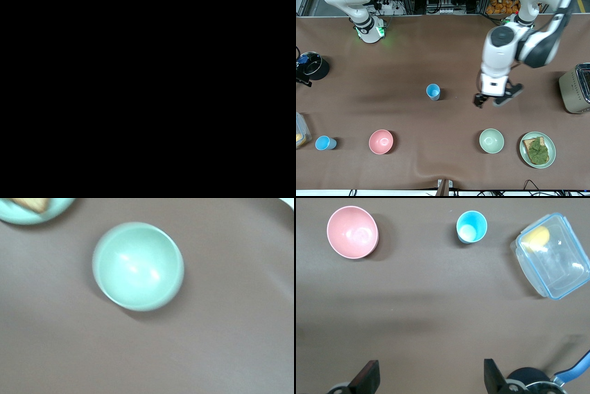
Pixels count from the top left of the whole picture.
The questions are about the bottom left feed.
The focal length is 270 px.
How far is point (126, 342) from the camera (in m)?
0.458
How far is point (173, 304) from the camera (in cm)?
46.4
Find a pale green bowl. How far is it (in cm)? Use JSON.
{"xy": [139, 266], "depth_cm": 45.6}
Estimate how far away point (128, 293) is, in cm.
44.4
